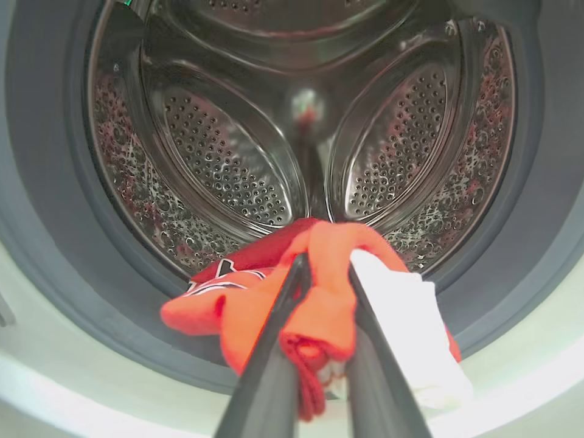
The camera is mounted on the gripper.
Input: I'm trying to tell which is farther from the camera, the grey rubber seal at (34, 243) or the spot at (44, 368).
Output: spot at (44, 368)
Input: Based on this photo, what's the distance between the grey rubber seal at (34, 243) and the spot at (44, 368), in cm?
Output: 8.0
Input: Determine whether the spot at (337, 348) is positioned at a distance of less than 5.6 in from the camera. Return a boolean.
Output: True
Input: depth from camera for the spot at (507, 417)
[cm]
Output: 20.1
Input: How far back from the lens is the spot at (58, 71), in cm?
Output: 16.0
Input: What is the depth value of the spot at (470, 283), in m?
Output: 0.181
